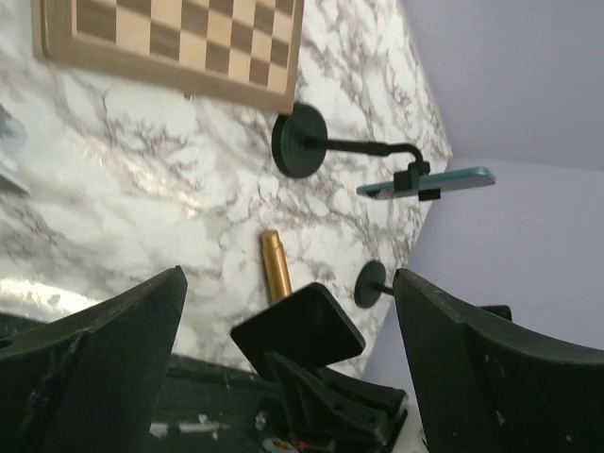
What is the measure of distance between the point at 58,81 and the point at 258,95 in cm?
21.0

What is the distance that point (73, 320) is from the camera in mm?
91

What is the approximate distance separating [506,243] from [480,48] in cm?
46.6

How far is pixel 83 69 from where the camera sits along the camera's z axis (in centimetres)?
32.6

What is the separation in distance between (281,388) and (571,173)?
92.9 cm

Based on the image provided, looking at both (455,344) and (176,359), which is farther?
(176,359)

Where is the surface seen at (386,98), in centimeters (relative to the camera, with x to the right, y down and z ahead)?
(16.1, -26.0, 72.5)

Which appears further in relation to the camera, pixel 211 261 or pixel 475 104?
pixel 475 104

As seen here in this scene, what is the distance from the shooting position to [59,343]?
7.6cm

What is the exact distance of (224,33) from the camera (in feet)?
1.30

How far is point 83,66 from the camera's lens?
0.30 meters

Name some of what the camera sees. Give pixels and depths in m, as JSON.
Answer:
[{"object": "gold tube", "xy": [276, 266], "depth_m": 0.543}]

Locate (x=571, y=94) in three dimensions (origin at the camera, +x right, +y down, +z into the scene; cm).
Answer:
(52.8, -26.9, 72.3)

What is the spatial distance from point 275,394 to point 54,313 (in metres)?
0.42

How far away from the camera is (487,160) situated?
3.384ft

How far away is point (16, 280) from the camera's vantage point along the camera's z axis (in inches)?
12.70

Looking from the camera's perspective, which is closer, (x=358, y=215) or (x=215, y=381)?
(x=215, y=381)

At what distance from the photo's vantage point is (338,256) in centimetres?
71.4
